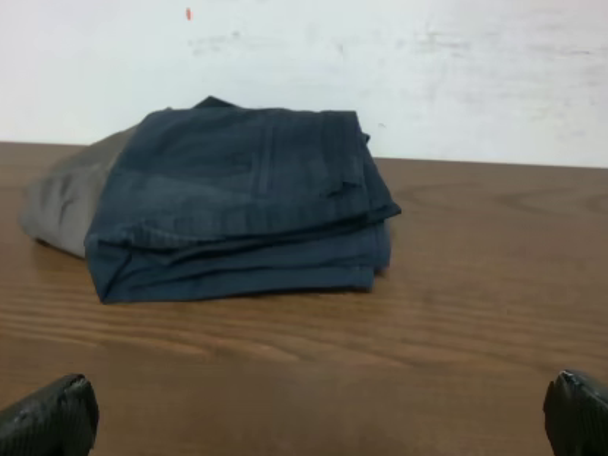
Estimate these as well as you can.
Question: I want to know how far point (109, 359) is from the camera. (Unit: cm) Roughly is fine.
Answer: approx. 32 cm

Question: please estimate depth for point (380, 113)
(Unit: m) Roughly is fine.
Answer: approx. 0.57 m

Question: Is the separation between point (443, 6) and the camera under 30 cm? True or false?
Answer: false

